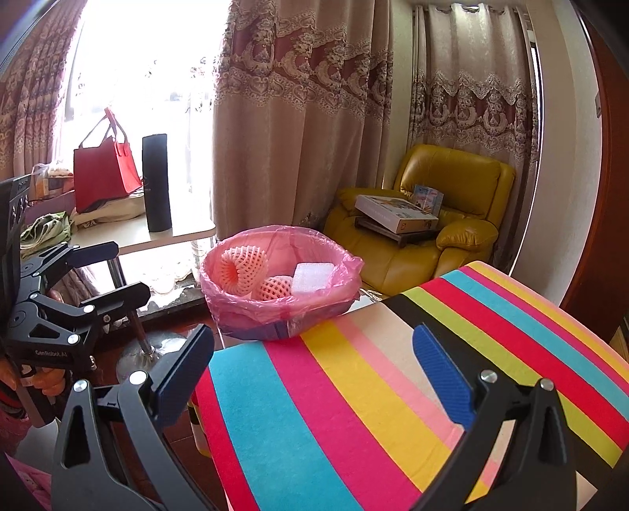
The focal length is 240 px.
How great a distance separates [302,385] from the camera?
0.208 meters

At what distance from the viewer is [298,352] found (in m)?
0.246

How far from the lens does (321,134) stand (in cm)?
125.6

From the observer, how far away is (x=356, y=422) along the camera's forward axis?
172mm

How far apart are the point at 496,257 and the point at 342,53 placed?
5.508 ft

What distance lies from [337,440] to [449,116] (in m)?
2.080

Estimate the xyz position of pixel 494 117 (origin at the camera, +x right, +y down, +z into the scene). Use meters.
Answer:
(1.285, -1.006, 1.145)

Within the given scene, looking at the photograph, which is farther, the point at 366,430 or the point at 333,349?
the point at 333,349

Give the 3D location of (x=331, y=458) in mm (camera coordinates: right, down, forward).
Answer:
(13, 156, 141)

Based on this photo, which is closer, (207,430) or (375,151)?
(207,430)

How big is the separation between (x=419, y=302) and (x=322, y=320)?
15.1 centimetres

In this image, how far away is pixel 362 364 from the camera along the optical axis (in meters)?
0.233

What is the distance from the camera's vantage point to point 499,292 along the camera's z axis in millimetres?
354

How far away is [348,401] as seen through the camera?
193 mm

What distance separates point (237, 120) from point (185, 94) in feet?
1.096

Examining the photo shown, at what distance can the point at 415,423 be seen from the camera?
0.541 ft

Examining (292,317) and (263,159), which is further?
(263,159)
